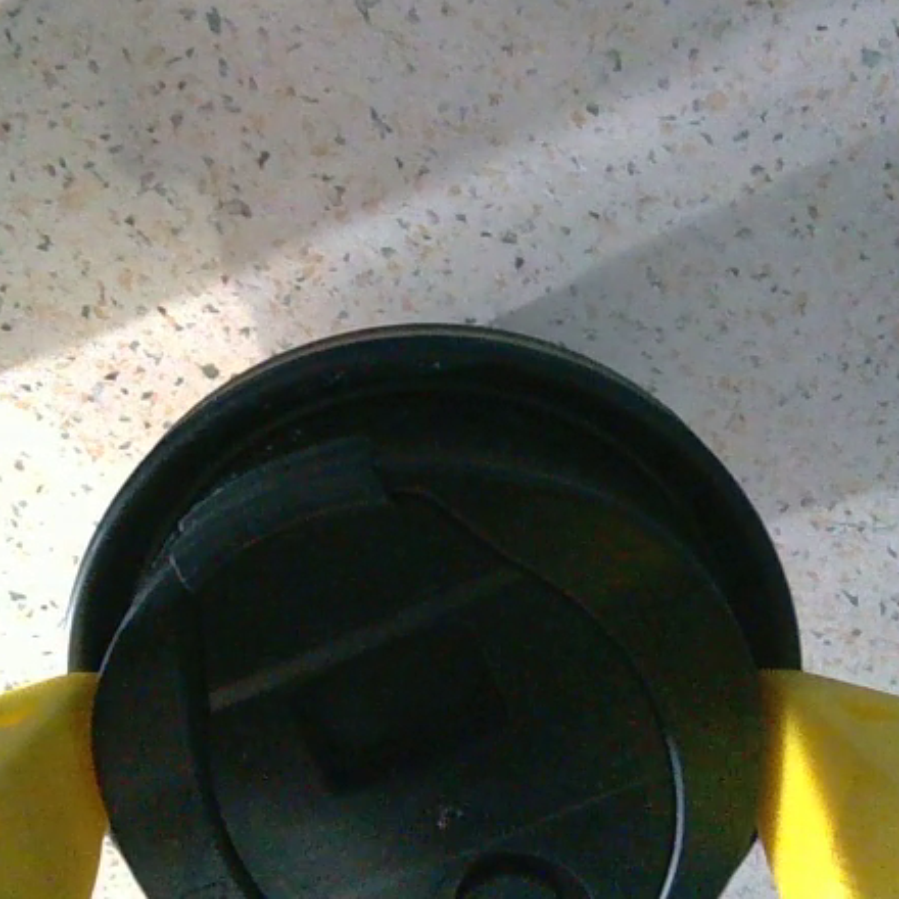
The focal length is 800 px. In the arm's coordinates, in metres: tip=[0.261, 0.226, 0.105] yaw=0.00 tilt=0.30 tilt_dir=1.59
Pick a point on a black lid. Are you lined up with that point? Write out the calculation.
Black lid: pixel (430, 654)
Spot straight below the gripper: (429, 714)
Error right in the picture ~ 0.000 m
Error up in the picture ~ 0.012 m
Picture right, in the arm's axes = (cos(yaw), sin(yaw)) = (cos(0.00), sin(0.00)) = (1.000, 0.000)
Picture up, in the arm's axes = (-sin(yaw), cos(yaw)) = (0.000, 1.000)
Move = error right * picture right + error up * picture up = 0.000 * (1.000, 0.000) + 0.012 * (0.000, 1.000) = (0.000, 0.012) m
New position = tip + move = (0.261, 0.226) + (0.000, 0.012) = (0.261, 0.238) m
Length of the move = sqrt(0.000**2 + 0.012**2) = 0.012 m
Lined up (within 0.02 m)? 0.012 < 0.02, so yes
